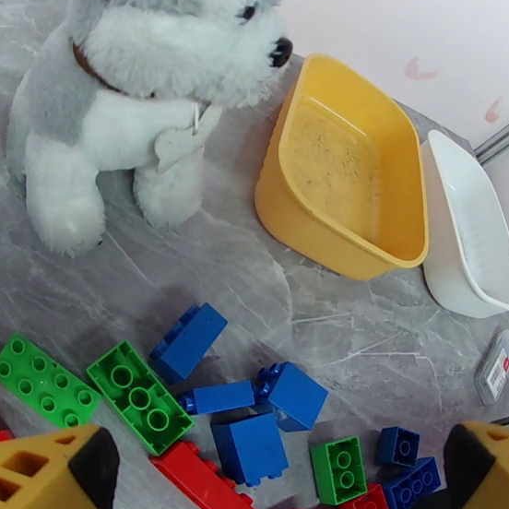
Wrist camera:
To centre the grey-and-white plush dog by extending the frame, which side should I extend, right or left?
Left
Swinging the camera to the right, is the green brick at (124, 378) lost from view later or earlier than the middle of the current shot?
Earlier
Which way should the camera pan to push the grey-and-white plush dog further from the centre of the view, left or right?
Right
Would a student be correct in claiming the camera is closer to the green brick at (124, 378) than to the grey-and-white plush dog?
No
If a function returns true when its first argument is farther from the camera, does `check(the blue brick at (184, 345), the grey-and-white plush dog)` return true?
Yes
